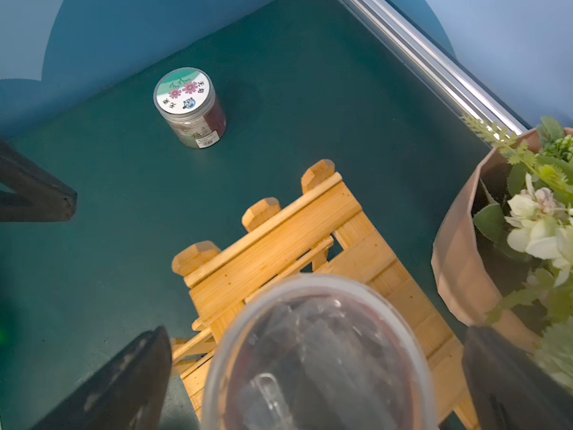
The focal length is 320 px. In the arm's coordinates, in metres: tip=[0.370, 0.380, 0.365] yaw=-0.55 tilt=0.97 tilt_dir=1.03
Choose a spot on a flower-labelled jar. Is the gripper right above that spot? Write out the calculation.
Flower-labelled jar: at (186, 103)
Where the gripper would land: (316, 359)
Offset right in the picture ≈ -0.185 m
Offset up in the picture ≈ 0.294 m
Picture right, in the arm's axes = (cos(yaw), sin(yaw)) = (cos(-0.55), sin(-0.55)) = (0.853, -0.523)
Picture up, in the arm's axes = (-sin(yaw), cos(yaw)) = (0.523, 0.853)
Move = offset right * picture right + offset up * picture up = -0.185 * (0.853, -0.523) + 0.294 * (0.523, 0.853) = (-0.004, 0.348) m
Goal = tip + move = (0.370, 0.380) + (-0.004, 0.348) = (0.366, 0.728) m
Distance to move = sqrt((-0.004)^2 + 0.348^2) = 0.348 m
Lined up (within 0.02 m)? 0.348 >= 0.02, so no
